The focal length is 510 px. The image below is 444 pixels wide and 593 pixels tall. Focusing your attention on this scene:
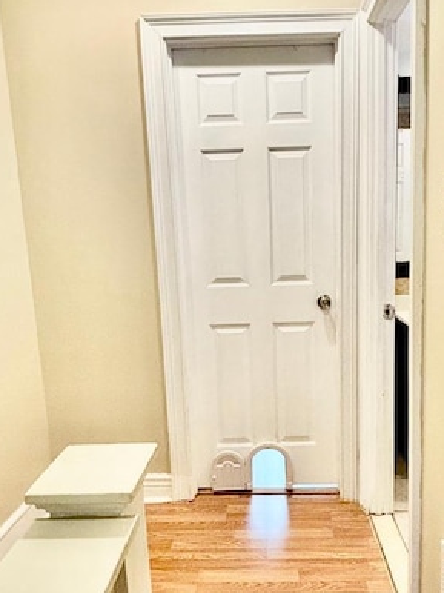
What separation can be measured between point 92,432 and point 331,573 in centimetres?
123

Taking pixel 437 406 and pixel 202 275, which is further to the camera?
pixel 202 275

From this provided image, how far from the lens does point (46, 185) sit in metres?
2.29

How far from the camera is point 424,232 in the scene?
1.29 m

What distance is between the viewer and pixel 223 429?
95.9 inches

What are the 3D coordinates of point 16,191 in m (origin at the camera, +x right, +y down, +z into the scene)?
(-0.86, -0.44, 2.27)

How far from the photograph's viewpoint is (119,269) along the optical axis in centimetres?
232

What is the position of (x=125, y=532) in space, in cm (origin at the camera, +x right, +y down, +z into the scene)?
(-15, 37, 79)

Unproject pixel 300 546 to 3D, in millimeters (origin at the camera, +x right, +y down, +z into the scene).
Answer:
(327, 1023, 2016)

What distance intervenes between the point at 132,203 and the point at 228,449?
1.22 metres

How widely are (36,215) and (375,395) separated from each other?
166 cm

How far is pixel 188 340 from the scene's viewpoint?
2.34 metres

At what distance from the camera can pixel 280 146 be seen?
2.21 meters

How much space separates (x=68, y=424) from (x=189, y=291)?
85cm

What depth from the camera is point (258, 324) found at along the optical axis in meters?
2.34

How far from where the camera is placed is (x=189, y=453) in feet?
7.89

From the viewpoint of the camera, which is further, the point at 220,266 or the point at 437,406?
the point at 220,266

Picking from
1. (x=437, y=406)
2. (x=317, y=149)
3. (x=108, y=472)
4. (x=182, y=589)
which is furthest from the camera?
(x=317, y=149)

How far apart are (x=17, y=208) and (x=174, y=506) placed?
1.51m

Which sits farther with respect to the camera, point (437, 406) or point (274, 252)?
point (274, 252)

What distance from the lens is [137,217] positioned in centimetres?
228

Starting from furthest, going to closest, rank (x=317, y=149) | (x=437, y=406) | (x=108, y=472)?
(x=317, y=149) > (x=437, y=406) > (x=108, y=472)

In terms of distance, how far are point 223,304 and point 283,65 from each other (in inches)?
41.6
